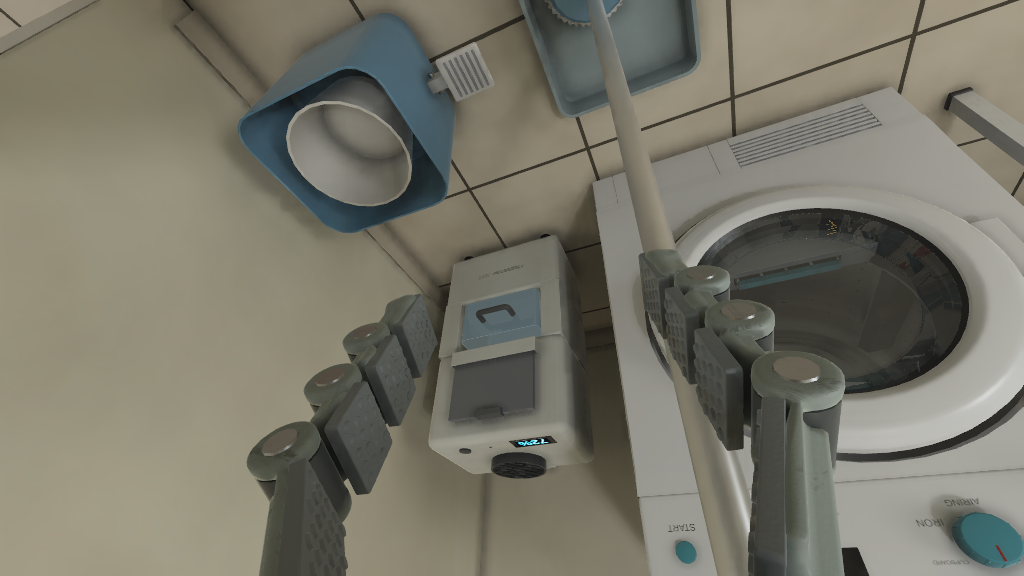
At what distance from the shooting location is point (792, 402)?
0.076m

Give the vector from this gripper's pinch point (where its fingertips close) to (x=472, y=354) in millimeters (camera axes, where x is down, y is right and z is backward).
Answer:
(143, -98, -842)

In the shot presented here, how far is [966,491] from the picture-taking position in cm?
46.5

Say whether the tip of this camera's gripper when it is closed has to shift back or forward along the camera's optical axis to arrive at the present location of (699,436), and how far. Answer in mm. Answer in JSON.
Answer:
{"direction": "forward", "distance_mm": 66}

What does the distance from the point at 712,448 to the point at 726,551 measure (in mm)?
43

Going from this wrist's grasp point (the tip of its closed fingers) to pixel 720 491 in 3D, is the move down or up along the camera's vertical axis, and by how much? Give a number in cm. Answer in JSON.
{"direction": "down", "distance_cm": 8.3}

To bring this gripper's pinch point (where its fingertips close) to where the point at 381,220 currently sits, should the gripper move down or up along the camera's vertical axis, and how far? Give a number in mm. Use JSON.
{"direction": "up", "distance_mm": 143}

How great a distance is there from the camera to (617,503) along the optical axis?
1.189m

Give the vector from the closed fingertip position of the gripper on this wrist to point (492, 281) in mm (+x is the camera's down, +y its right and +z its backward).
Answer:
(-28, -59, -994)

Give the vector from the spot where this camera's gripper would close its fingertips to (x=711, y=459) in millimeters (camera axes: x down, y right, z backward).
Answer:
(72, 89, -57)

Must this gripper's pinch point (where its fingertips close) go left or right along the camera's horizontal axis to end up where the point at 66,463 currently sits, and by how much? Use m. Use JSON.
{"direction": "left", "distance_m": 0.515}

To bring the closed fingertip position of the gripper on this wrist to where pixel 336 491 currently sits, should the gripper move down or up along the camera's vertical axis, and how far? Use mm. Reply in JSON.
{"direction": "down", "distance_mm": 37}

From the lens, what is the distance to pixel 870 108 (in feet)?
2.718

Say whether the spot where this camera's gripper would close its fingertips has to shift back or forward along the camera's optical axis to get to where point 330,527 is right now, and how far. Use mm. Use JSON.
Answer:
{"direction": "back", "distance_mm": 61}

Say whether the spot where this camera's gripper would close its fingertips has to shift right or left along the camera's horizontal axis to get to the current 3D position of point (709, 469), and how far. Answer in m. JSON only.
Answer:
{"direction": "right", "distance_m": 0.087}

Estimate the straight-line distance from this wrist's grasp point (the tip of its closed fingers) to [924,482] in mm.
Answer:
601

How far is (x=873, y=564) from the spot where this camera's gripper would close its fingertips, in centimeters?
56.8

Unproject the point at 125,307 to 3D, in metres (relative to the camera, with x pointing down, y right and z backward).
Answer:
(0.026, -0.521, -0.581)
